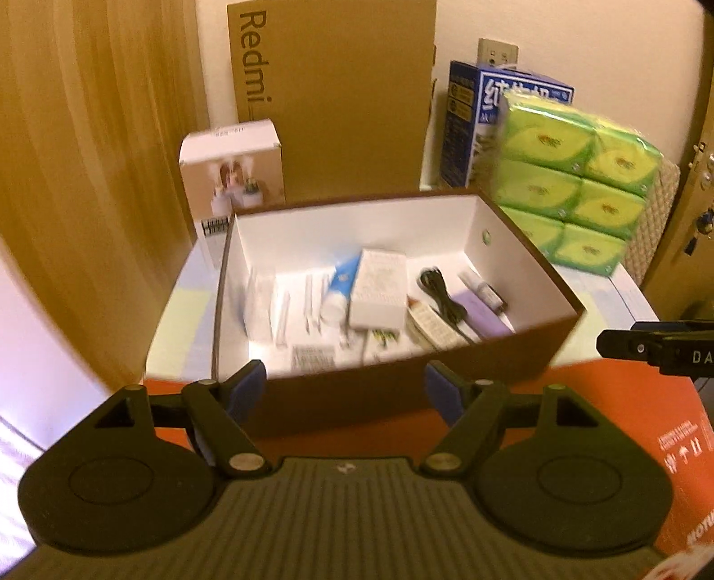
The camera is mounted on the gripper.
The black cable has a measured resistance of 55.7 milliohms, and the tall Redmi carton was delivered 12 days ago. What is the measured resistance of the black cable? 55.7 milliohms
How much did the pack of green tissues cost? Can't tell from the photo.
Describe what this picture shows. A black gripper is in front of an open box holding small items such as a white box, a coiled black cable and a purple object, with a Redmi carton and green tissue packs behind it.
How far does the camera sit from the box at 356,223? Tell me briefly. Roughly 17.2 inches from the viewpoint.
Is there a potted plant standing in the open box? No, there isn't.
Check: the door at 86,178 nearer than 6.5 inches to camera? No.
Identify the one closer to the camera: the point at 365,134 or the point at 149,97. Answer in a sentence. The point at 149,97 is closer to the camera.
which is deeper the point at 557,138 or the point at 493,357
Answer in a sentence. My answer is the point at 557,138.
